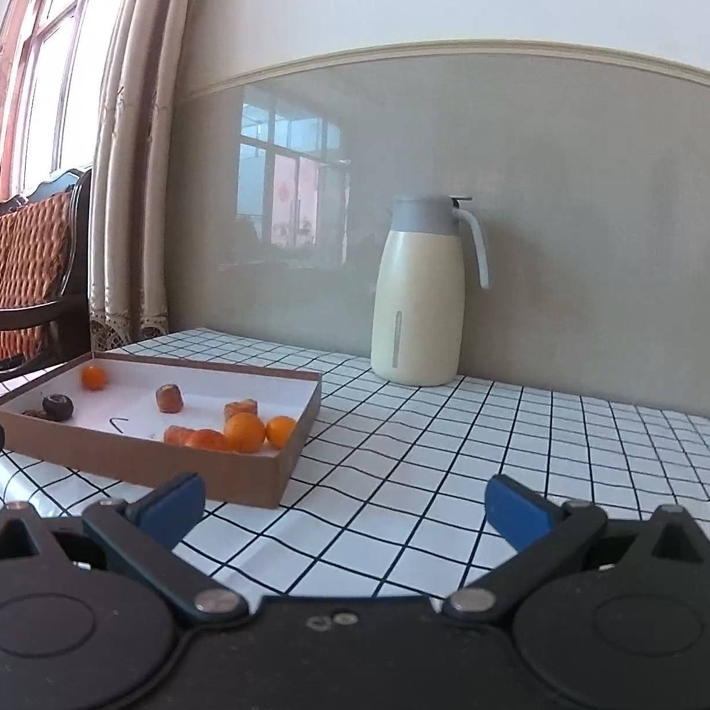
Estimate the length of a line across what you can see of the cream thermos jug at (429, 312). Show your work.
Actual size ≈ 26.7 cm
Opposite edges: (422, 385), (442, 196)
Apparent size = √((442 − 422)² + (385 − 196)²) = 190 px
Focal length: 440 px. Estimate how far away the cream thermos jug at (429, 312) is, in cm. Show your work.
Distance = focal length × actual size ÷ apparent size = 440 × 26.7 ÷ 190 = 61.8 cm
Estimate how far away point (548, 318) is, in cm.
61.2
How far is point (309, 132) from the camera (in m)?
0.709
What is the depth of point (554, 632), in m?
0.046
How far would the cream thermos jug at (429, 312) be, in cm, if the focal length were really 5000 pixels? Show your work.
Distance = focal length × actual size ÷ apparent size = 5000 × 26.7 ÷ 190 = 702.6 cm
